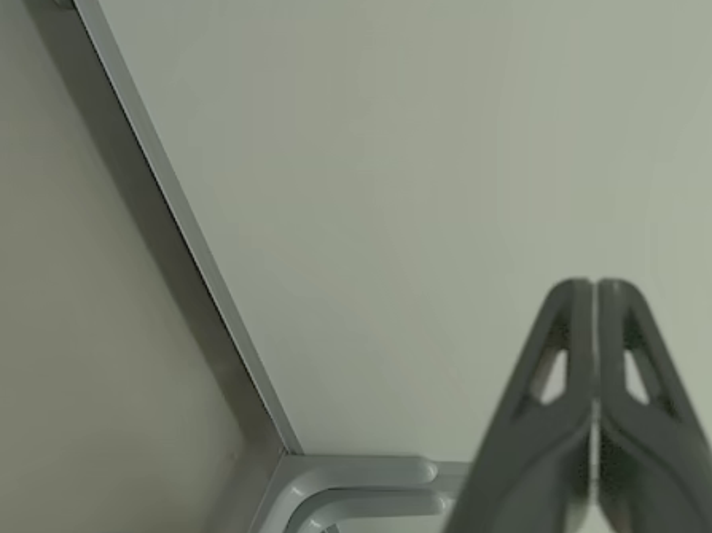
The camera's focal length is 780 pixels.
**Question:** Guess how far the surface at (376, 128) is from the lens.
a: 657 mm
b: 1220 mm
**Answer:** a

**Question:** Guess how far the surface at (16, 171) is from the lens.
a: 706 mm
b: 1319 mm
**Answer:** a

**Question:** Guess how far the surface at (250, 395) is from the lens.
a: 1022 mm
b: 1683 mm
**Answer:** a

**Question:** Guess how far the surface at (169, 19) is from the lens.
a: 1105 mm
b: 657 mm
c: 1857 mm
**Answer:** b

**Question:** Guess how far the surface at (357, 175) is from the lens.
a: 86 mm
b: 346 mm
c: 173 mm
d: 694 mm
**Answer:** d

